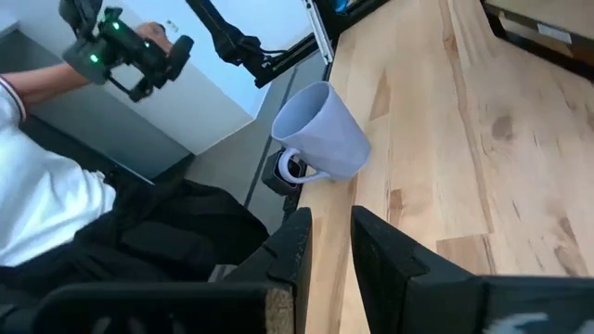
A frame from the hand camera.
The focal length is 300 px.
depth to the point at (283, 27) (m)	3.11
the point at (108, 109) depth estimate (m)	3.33
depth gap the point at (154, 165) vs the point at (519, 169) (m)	3.48
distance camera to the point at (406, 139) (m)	0.35
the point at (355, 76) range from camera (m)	0.52
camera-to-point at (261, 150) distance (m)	2.85
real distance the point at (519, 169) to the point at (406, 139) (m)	0.12
